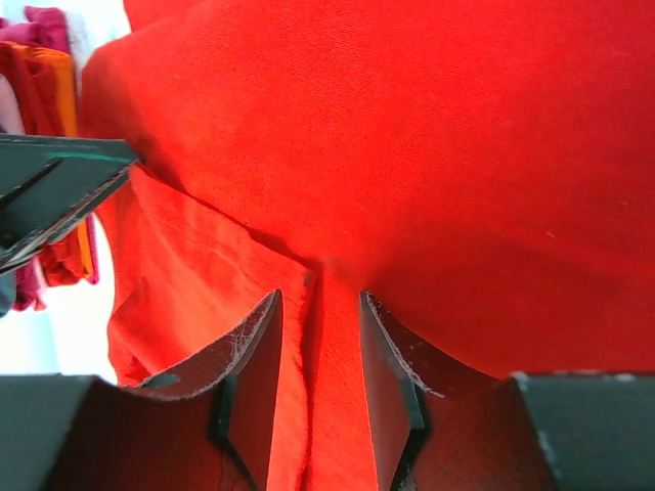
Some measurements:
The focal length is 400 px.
1. What's the camera depth reading for pixel (309, 208)?
16.1 cm
2. Find the distance between pixel (62, 97) and pixel (430, 184).
31.7 cm
3. Pixel (197, 43): more than 32 cm from the lens or not?
no
4. the depth at pixel (430, 184)?
12.3 cm
